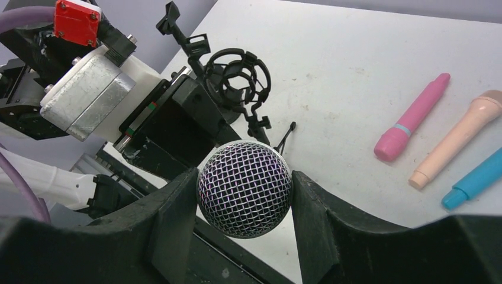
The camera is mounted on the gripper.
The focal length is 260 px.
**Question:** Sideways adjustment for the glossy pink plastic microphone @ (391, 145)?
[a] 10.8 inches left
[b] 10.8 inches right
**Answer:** b

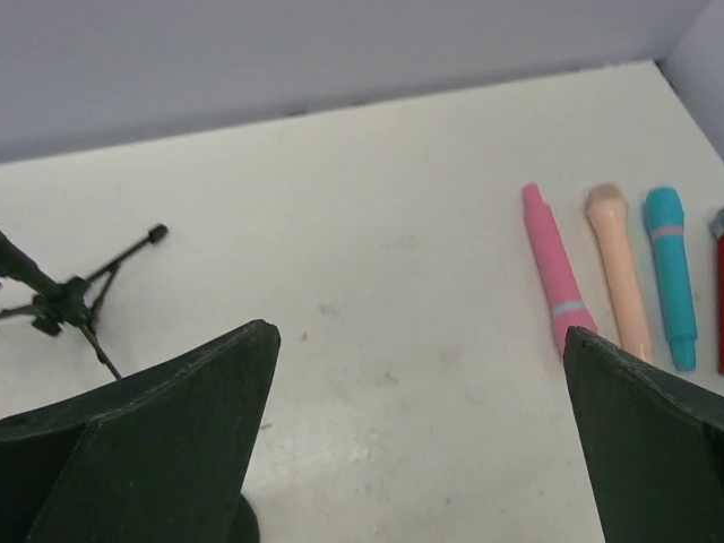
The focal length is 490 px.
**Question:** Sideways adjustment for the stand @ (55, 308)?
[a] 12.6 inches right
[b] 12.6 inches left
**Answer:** b

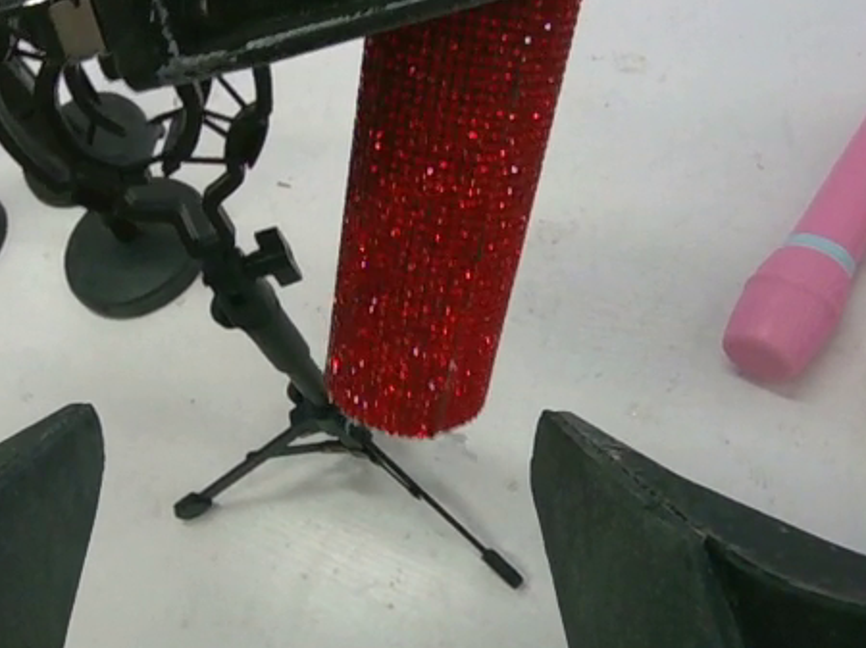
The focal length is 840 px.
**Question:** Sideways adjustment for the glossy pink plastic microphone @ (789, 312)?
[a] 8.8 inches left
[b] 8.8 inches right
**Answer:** b

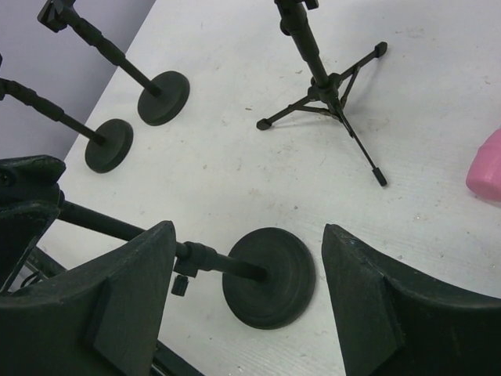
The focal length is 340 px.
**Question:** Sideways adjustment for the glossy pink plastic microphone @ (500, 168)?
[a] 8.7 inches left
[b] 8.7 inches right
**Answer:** b

